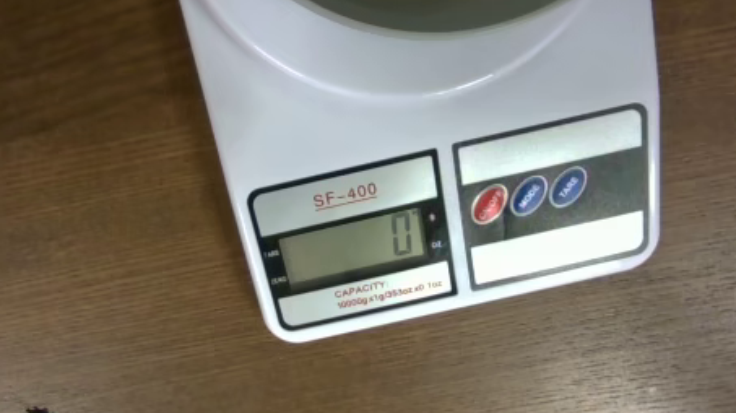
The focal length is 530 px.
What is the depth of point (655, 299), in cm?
21.7
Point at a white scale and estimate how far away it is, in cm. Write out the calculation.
Position in the image: (335, 117)
Edge pixels: (220, 156), (660, 156)
Size in pixels = 660 - 220 = 440 px
Physical size ≈ 15.6 cm
Depth = focal length × physical size / size in pixels = 530 × 15.6 / 440 = 18.8 cm
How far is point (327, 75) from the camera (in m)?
0.17
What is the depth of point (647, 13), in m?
0.17
